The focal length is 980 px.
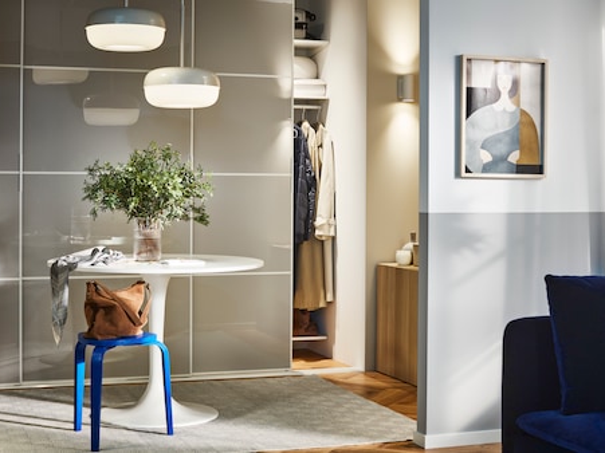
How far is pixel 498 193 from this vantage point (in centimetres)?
437

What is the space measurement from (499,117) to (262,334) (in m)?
2.24

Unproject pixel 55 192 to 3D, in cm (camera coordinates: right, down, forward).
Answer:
(-137, -19, 545)

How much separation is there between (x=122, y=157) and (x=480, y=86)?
87.5 inches

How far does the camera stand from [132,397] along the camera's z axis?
5248 mm

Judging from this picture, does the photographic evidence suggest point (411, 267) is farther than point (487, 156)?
Yes

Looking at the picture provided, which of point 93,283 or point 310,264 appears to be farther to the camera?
point 310,264

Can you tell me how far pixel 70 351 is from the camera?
5.53 meters

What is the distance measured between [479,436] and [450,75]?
1.60m

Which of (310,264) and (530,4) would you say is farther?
(310,264)

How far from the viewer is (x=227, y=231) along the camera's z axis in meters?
5.80

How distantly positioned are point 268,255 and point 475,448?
205 centimetres

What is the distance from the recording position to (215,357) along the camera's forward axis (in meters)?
5.82

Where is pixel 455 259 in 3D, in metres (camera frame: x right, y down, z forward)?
(0.67, 0.14, 4.29)

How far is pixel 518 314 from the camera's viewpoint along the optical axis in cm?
442

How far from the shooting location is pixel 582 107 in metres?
4.52

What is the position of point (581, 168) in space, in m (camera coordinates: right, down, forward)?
(1.28, -0.27, 4.51)

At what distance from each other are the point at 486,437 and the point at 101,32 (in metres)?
2.53

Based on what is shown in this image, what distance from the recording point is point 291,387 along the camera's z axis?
556 cm

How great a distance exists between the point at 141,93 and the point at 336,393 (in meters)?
2.02

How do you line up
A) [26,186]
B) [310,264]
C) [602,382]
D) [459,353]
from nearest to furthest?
[602,382] < [459,353] < [26,186] < [310,264]

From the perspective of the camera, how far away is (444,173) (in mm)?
4268

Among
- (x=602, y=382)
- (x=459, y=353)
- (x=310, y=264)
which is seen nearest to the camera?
(x=602, y=382)
